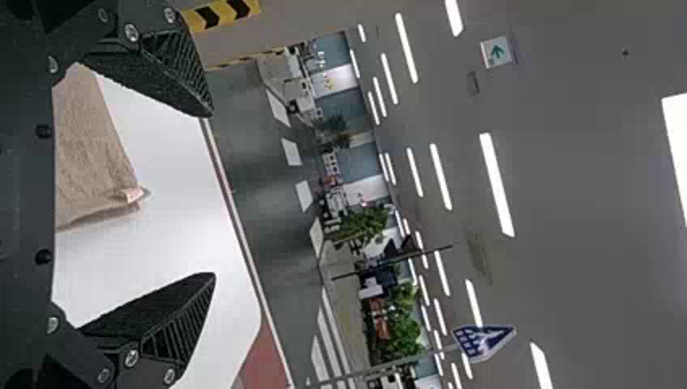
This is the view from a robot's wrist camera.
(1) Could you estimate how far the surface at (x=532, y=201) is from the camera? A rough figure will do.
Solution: approx. 347 centimetres
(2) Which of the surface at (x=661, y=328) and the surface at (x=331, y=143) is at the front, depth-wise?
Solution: the surface at (x=661, y=328)
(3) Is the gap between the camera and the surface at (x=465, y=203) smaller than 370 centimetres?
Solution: no
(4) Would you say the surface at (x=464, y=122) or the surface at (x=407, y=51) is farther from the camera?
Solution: the surface at (x=407, y=51)
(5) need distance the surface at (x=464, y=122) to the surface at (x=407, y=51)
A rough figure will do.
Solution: approx. 237 centimetres
